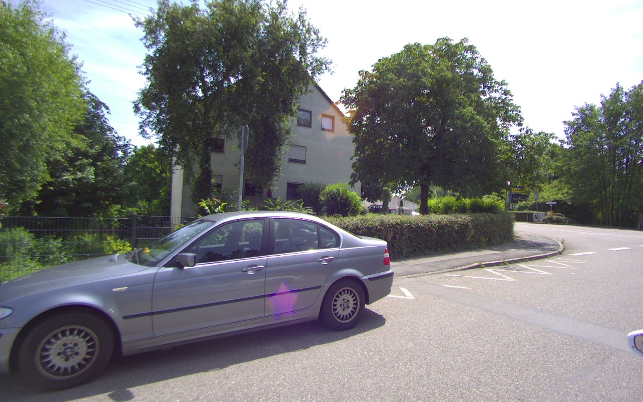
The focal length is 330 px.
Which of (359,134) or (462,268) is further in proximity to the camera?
(359,134)

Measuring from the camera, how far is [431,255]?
9.45m

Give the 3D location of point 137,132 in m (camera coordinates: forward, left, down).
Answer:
(14.69, 8.32, -3.05)

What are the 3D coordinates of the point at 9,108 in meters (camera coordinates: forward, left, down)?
(8.93, 8.50, -2.47)

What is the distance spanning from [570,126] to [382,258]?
145 ft

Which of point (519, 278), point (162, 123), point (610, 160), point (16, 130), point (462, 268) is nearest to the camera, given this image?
point (519, 278)

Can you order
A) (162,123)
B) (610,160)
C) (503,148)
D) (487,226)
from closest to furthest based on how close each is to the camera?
(487,226), (162,123), (503,148), (610,160)

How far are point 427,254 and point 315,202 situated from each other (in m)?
14.6

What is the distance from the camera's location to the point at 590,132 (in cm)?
3577

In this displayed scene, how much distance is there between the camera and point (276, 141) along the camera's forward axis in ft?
59.2

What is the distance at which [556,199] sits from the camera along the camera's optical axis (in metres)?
42.8

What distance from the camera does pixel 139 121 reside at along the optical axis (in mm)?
14554

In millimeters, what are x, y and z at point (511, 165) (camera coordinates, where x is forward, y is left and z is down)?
(14160, -8036, -1565)

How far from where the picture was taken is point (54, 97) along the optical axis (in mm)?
8259

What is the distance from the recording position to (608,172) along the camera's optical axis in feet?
107

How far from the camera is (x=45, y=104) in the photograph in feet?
28.4

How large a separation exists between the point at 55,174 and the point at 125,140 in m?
4.31

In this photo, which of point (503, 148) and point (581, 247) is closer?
point (581, 247)

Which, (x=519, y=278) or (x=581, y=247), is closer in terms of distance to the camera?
(x=519, y=278)

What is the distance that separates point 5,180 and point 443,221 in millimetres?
12961

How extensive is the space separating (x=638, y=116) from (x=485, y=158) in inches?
1153

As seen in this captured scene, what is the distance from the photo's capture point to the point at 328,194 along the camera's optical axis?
21.6 m

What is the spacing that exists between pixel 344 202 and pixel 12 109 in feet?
53.5
